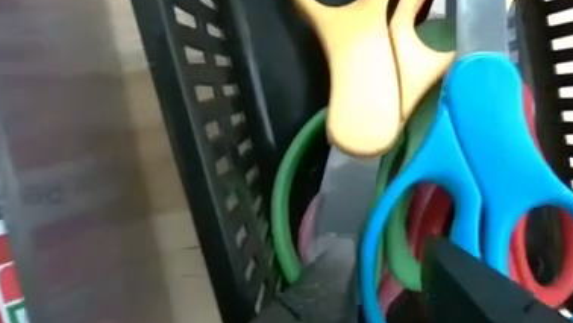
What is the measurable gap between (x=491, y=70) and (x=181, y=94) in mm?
68

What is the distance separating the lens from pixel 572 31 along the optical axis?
122 mm

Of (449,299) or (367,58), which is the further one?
(367,58)

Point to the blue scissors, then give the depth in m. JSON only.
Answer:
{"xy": [491, 181], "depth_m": 0.105}

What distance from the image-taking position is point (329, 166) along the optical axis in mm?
117

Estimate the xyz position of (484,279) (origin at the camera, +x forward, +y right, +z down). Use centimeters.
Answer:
(7.7, 3.3, 1.9)

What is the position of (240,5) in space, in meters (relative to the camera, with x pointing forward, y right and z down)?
(0.125, -0.011, -0.039)

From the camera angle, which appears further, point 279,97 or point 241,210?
point 279,97

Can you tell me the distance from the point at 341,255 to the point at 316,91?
0.052 metres

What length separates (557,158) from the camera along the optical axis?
0.444 ft

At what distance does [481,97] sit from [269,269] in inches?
2.48

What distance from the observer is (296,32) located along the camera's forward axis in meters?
0.127

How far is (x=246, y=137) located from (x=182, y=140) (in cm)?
4.1

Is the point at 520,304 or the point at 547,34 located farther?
the point at 547,34

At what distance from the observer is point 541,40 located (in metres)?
0.130

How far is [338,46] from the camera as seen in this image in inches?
4.66

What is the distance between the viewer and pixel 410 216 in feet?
0.390

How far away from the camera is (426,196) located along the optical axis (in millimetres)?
116
